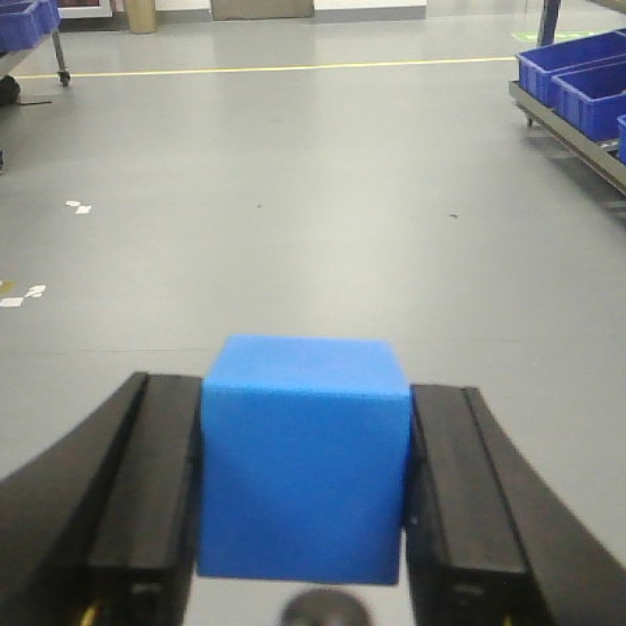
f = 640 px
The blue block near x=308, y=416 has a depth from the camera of 101 mm.
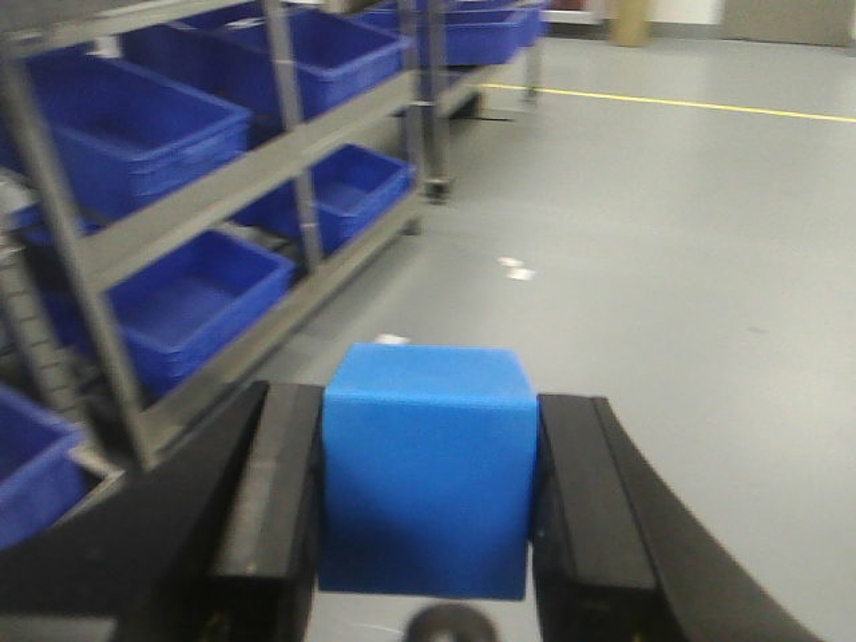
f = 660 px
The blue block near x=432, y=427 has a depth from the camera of 102 mm.
